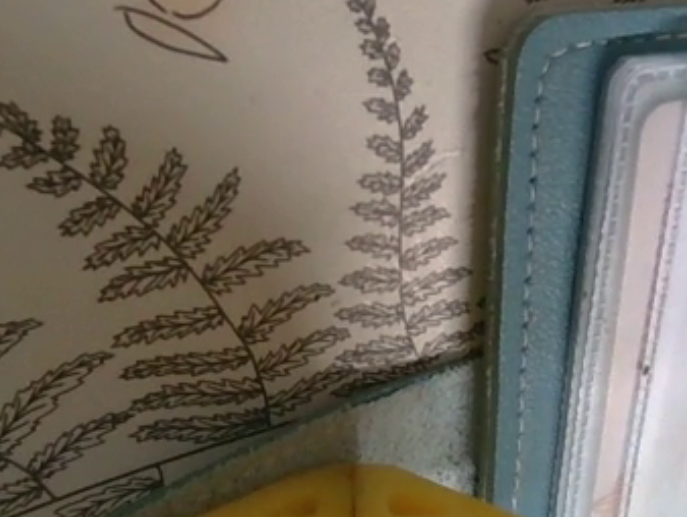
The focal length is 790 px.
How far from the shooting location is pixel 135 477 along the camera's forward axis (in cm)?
9.0

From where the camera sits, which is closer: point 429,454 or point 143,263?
point 143,263

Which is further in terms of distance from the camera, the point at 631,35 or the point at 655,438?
the point at 655,438

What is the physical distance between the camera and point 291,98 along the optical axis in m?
0.077

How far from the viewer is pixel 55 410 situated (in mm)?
83

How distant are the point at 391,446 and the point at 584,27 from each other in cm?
5.3

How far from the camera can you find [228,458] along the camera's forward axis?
92 millimetres

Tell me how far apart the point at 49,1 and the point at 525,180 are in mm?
50

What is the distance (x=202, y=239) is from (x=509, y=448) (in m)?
0.047

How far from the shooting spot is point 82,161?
0.073 m

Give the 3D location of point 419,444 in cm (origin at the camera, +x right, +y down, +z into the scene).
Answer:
(0.9, 2.3, 9.9)

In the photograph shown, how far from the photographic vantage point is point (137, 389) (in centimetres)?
8.5

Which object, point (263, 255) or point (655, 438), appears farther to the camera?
point (655, 438)

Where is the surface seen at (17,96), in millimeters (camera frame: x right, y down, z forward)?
(-29, -14, 69)

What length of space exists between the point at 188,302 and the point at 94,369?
12mm

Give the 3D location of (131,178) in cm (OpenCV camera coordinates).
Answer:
(-2.0, -0.8, 7.6)

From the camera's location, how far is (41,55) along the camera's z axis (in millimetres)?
68

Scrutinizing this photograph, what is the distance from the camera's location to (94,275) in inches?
3.09

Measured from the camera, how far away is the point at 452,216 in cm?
8.9

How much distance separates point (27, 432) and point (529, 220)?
0.058 m
